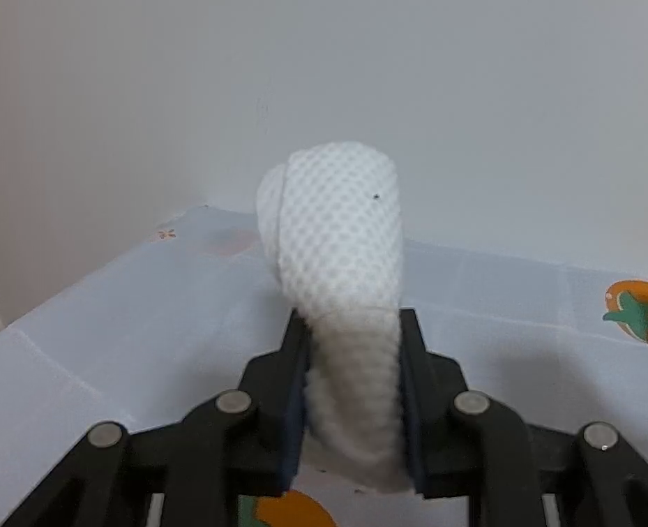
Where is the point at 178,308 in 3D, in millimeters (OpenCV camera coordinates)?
(-100, 33, 285)

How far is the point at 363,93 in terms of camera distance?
32.7cm

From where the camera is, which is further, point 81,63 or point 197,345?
point 81,63

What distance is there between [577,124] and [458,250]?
148 mm

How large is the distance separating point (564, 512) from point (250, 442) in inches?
2.44

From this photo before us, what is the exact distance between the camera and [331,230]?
118 mm

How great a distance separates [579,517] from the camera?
0.185 ft

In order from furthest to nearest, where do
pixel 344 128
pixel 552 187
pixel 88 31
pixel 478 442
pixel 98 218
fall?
pixel 98 218 > pixel 88 31 > pixel 344 128 > pixel 552 187 > pixel 478 442

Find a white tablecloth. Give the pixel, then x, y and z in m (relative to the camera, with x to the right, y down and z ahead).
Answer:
(86, 352), at (-0.150, 0.059, 0.239)

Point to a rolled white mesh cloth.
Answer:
(341,241)

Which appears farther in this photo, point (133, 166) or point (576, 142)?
point (133, 166)

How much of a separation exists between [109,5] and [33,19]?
0.194 meters

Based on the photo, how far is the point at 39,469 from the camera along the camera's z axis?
6.43 inches

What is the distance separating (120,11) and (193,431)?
47.0 centimetres

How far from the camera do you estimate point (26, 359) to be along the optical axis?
22.5 centimetres

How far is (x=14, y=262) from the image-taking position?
775 mm

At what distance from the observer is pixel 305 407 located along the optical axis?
0.103 meters

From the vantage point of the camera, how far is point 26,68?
484 mm

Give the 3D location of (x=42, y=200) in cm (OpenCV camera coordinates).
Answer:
(-47.3, -9.0, 60.4)
